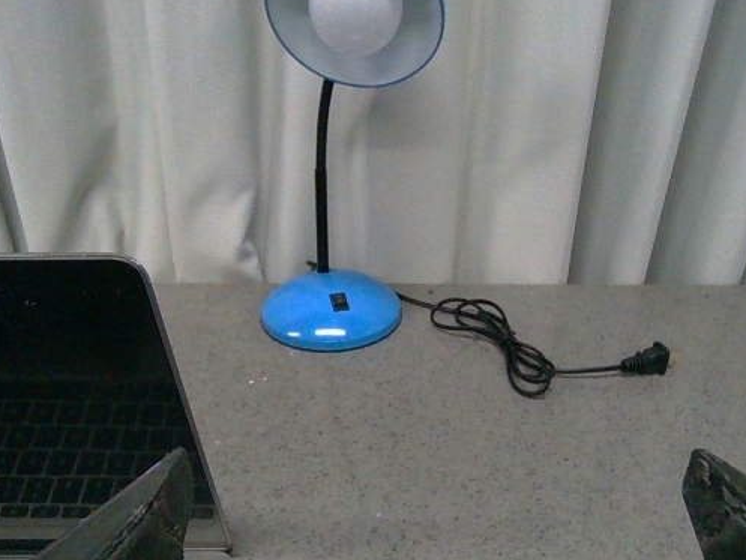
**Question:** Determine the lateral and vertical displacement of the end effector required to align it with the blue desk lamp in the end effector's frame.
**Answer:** Move 1.8 cm to the left and 5.0 cm up to align with the blue desk lamp.

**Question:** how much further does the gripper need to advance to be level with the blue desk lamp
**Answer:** 32.7 cm forward.

